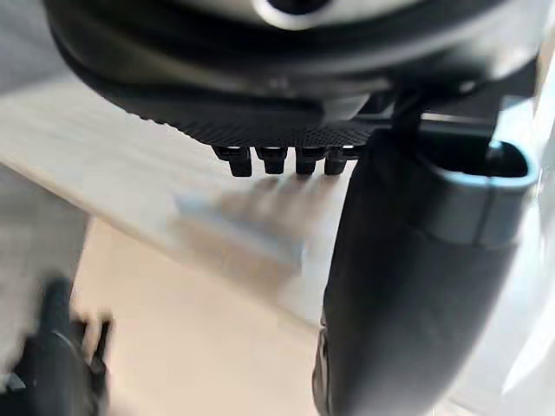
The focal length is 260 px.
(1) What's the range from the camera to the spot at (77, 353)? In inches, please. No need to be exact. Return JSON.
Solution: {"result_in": 9}
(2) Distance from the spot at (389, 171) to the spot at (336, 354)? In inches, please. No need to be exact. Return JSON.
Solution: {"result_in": 2}
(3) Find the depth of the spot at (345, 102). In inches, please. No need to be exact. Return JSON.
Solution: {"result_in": 2}
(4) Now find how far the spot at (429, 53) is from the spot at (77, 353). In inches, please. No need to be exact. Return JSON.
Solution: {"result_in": 12}
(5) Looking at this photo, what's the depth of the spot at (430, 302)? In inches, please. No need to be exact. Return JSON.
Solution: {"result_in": 2}
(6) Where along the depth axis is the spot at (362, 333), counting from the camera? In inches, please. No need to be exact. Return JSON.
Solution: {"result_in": 2}
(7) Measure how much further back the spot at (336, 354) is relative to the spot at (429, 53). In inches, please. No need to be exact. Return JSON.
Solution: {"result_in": 1}
